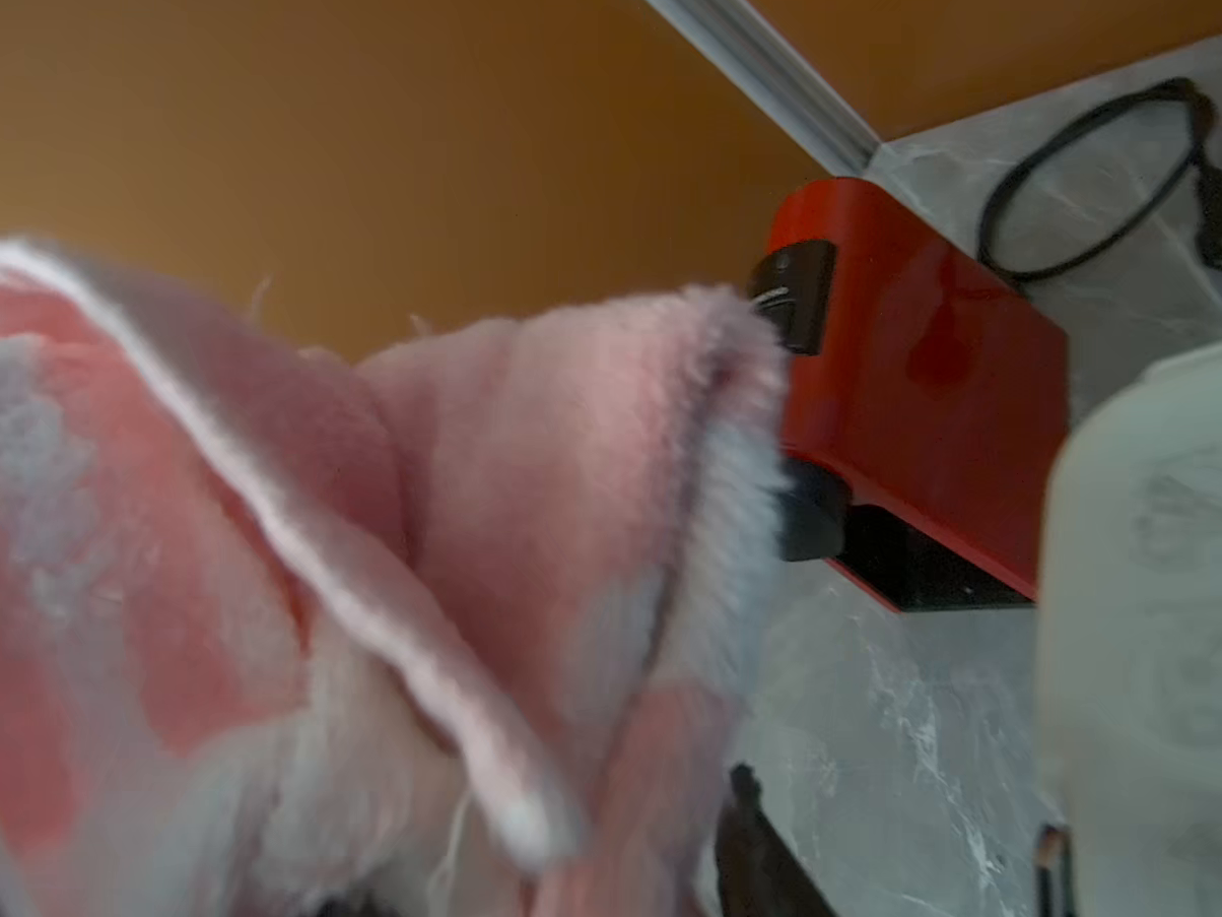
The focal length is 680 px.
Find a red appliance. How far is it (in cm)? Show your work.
Position in the image: (930, 398)
Edges: (904, 206), (919, 610)
Span in pixels = sqrt((919 - 904)**2 + (610 - 206)**2) = 404 px
Physical span ~ 24.1 cm
Distance = focal length * physical span / span in pixels = 680 * 24.1 / 404 = 40.6 cm
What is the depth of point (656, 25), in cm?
70.0
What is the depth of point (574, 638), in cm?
8.5
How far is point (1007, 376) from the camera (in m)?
0.411
